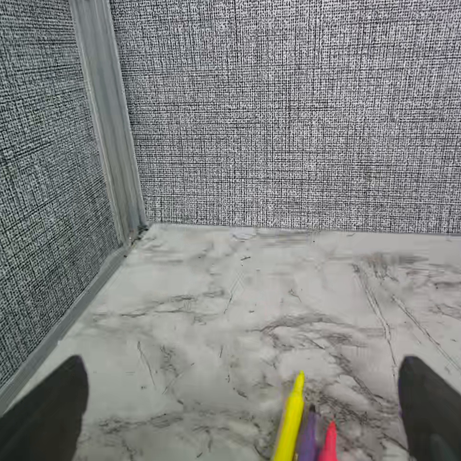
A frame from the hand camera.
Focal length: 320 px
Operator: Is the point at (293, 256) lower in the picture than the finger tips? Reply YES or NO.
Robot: NO
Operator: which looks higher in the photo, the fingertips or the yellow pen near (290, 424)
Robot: the fingertips
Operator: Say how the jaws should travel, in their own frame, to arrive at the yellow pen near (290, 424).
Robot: right: 3.9 cm, down: 17.7 cm, forward: 8.2 cm
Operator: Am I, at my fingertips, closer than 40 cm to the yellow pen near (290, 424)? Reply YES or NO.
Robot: YES
